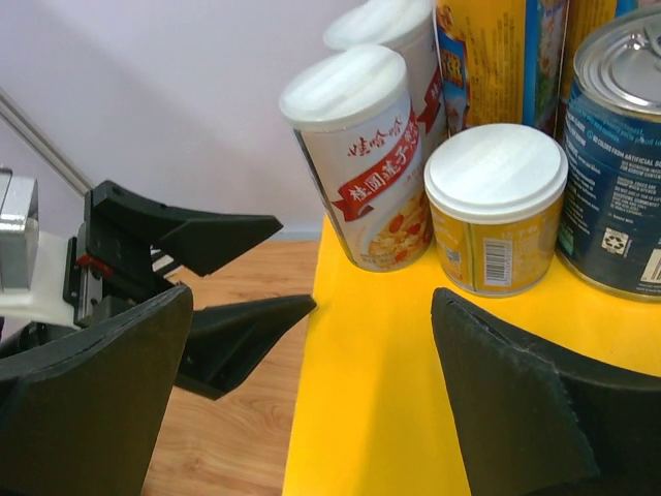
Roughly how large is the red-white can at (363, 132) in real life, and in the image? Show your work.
Actual span ≈ 13.0 cm
Opposite edges: (330, 58), (419, 256)
Span in the image = sqrt((419 - 330)^2 + (256 - 58)^2) = 217 px
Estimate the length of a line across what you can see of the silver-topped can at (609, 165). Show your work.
Actual span ≈ 12.7 cm
Opposite edges: (609, 23), (609, 291)
Span in the image = 291 - 23 = 268 px
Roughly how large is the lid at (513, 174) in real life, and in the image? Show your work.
Actual span ≈ 6.4 cm
Opposite edges: (425, 174), (566, 174)
Span in the image = 566 - 425 = 141 px
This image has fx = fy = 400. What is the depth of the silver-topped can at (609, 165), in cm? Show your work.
Depth = focal length * actual span / span in the image = 400 * 12.7 / 268 = 19.0 cm
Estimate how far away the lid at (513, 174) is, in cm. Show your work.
Depth = focal length * actual span / span in the image = 400 * 6.4 / 141 = 18.2 cm
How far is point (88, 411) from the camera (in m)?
0.086
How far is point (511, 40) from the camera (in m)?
0.202
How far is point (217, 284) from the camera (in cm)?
81.5
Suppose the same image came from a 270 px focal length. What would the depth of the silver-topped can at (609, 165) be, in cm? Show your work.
Depth = focal length * actual span / span in the image = 270 * 12.7 / 268 = 12.8 cm
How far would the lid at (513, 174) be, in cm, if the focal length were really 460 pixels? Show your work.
Depth = focal length * actual span / span in the image = 460 * 6.4 / 141 = 20.9 cm
